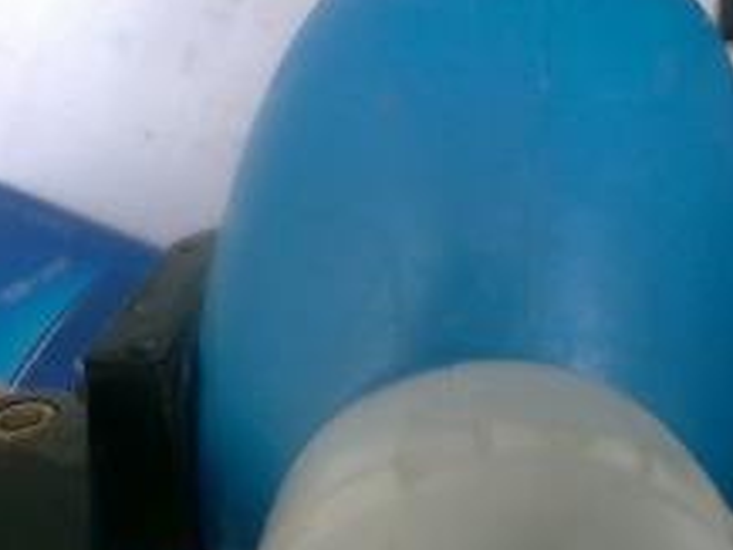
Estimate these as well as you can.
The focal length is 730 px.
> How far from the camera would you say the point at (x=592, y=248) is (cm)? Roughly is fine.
Roughly 7cm.
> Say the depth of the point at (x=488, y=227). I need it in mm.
Roughly 67mm.
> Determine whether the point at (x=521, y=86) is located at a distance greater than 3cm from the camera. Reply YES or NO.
YES.
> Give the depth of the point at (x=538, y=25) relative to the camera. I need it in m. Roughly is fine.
Roughly 0.07m.
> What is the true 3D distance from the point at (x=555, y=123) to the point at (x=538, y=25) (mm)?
Roughly 11mm.
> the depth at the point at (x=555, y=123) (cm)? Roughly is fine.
Roughly 7cm.
